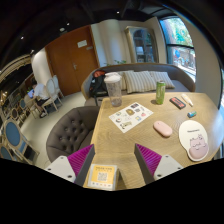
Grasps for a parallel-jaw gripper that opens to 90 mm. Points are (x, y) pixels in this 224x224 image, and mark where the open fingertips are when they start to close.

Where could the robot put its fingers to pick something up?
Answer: [[160, 137], [172, 130]]

